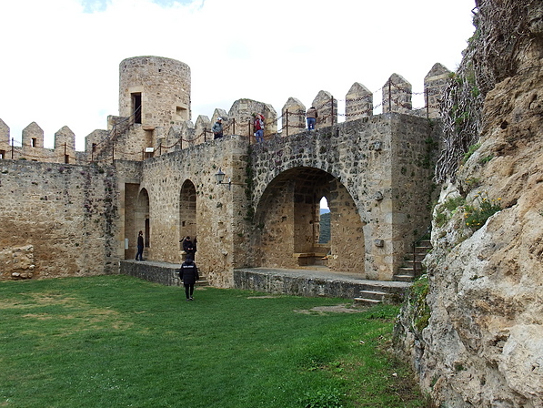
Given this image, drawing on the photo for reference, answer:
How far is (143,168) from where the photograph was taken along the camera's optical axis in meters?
21.6

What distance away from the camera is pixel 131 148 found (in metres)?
23.0

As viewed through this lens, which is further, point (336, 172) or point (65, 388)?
point (336, 172)

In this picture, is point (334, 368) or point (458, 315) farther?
point (334, 368)

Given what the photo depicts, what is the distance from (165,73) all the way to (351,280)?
53.4ft

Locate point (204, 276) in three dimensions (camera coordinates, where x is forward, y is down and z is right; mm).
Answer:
(16418, 2437, -2272)

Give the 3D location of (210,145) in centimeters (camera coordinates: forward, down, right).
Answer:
(1656, -196, -205)

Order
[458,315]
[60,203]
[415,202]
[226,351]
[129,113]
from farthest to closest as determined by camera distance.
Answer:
[129,113] → [60,203] → [415,202] → [226,351] → [458,315]

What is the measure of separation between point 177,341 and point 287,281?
5.60 metres

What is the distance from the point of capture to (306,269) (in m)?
15.6

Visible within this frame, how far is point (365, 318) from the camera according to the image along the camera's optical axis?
848 cm

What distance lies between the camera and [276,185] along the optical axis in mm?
15595

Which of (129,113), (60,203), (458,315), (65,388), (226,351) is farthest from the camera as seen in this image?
(129,113)

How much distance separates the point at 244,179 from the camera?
15706 mm

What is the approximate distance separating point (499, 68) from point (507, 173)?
122 cm

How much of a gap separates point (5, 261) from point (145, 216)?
20.5 ft

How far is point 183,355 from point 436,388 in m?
3.69

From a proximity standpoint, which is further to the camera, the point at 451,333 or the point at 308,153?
the point at 308,153

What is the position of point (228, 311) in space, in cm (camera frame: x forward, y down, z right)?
(1037, 230, -91)

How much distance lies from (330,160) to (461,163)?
752cm

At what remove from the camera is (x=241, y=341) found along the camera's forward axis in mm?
7560

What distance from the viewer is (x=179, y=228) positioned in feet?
61.5

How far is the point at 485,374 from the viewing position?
335 cm
